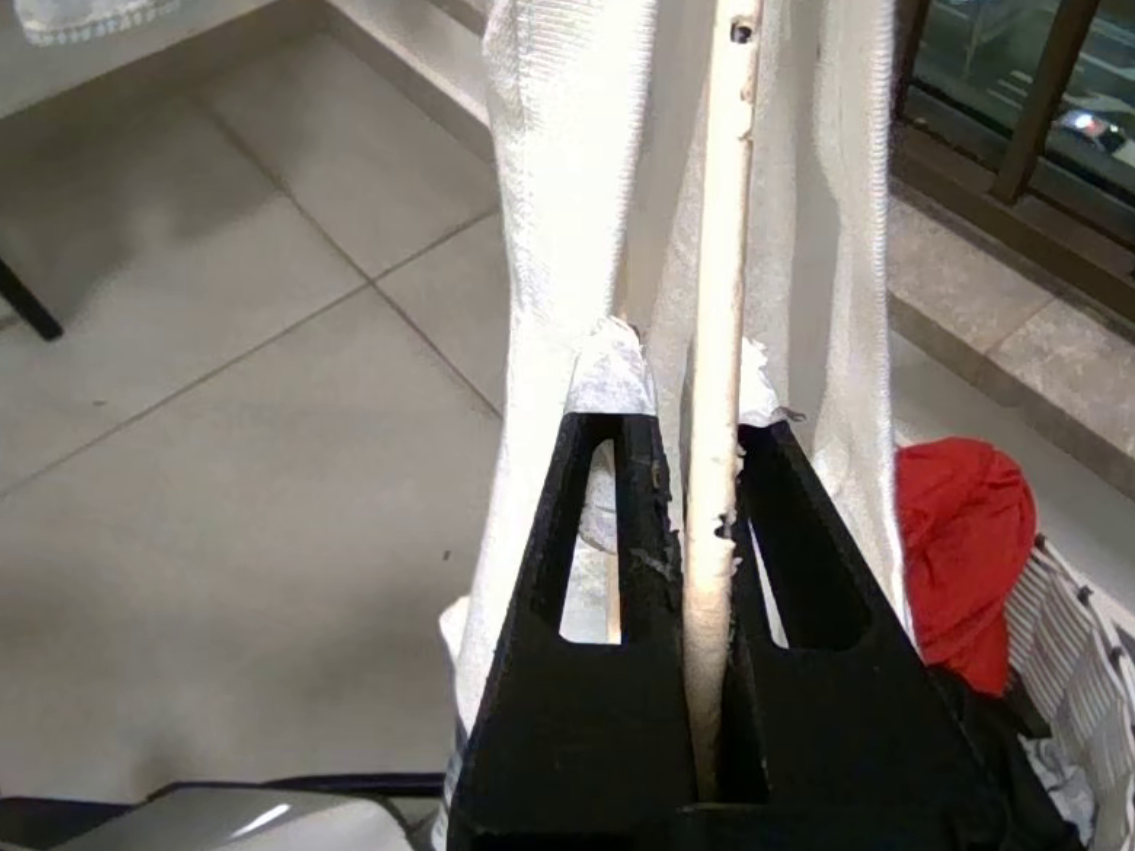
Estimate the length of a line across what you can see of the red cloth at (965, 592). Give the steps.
Actual size ≈ 14.8 cm
Endpoints: (965, 438), (965, 680)
Size in the image = 680 − 438 = 242 px
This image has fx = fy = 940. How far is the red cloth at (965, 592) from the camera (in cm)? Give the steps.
Distance = focal length × actual size / size in the image = 940 × 14.8 / 242 = 57.5 cm
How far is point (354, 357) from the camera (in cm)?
119.6
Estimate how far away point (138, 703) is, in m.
0.983
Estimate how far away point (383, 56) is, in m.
1.435
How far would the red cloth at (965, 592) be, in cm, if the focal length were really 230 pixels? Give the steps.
Distance = focal length × actual size / size in the image = 230 × 14.8 / 242 = 14.1 cm
